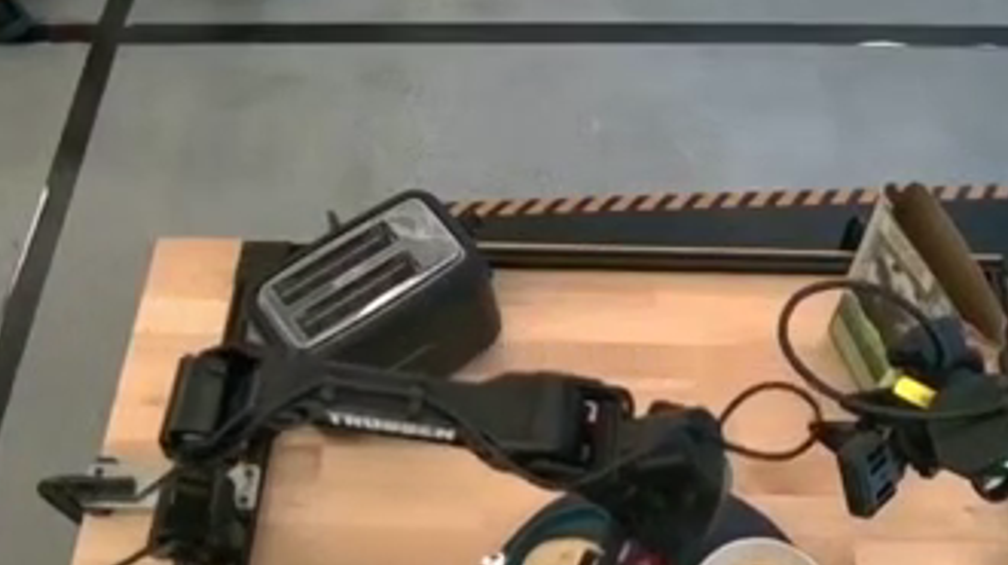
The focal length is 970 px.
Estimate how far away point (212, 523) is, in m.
0.909
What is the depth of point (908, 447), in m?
0.710
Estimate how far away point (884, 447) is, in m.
0.679
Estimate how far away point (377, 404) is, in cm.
67.9
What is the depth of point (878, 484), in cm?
67.8
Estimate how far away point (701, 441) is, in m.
0.729
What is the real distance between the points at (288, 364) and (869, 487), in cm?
41.0
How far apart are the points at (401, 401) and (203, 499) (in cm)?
28.7
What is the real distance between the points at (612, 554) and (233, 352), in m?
0.343
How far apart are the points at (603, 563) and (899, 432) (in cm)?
27.5
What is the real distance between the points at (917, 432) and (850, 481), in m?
0.069
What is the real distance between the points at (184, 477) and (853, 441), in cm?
54.1
